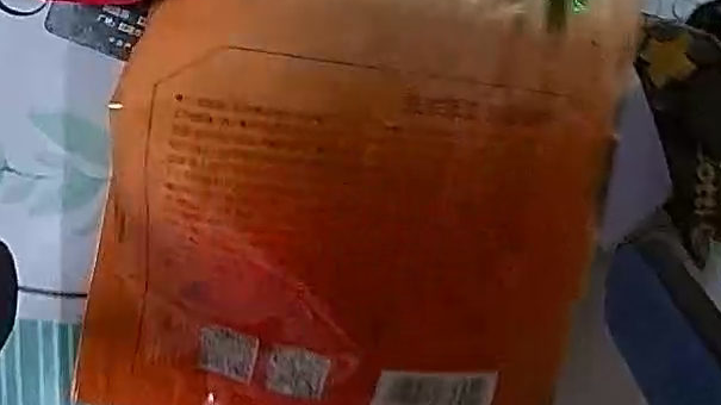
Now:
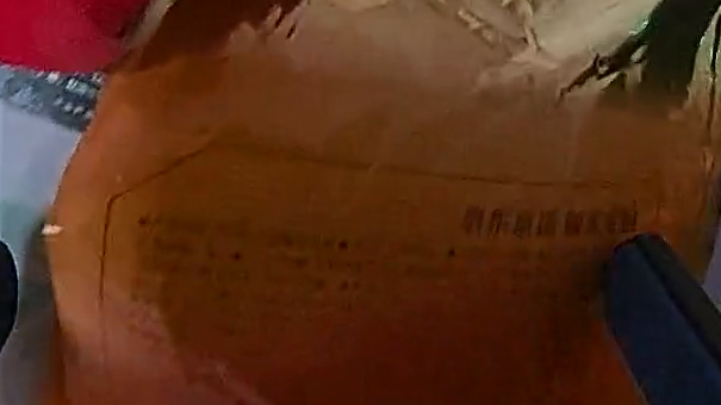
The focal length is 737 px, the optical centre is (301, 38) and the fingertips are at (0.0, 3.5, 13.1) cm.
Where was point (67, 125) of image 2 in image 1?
[117, 56]
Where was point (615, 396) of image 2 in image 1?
[548, 264]
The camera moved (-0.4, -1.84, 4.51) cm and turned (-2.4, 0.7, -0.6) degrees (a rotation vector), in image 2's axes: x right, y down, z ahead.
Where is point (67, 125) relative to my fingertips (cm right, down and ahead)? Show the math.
In image 1: (117, 56)
Lens distortion: small
Corrected for the turn = (117, 56) rotated by (2.4, -0.7, 0.6) degrees = (107, 23)
Parallax in y = 23 - 125 = -102 px
Pixels from centre = 23 - 38 = -15 px
Depth = (focal length * move down - pixels from centre * move ahead) / parallax = (737 * (-1.84) - (-15) * 4.51) / (-102) = (-1356.08 - (-67.65)) / (-102) = -1288.43 / (-102) = 12.6 cm
Right of the camera: about -4.2 cm
Down from the camera: about 1.5 cm
From the fingertips = (right, down, depth) - fingertips = (-4.2, 1.5, 12.6) - (0.0, 3.5, 13.1) = (-4.2, -2.0, -0.5) cm
Is that point where the fingertips would close? no
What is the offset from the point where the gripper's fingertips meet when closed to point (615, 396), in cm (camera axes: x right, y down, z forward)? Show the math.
In image 1: (548, 264)
Lens distortion: too large to triangulate
Depth by eye: about 11.1 cm
Right of the camera: about 5.6 cm
Down from the camera: about 6.3 cm
From the fingertips = (right, down, depth) - fingertips = (5.6, 6.3, 11.1) - (0.0, 3.5, 13.1) = (5.6, 2.8, -2.0) cm
Is that point where the fingertips would close? no
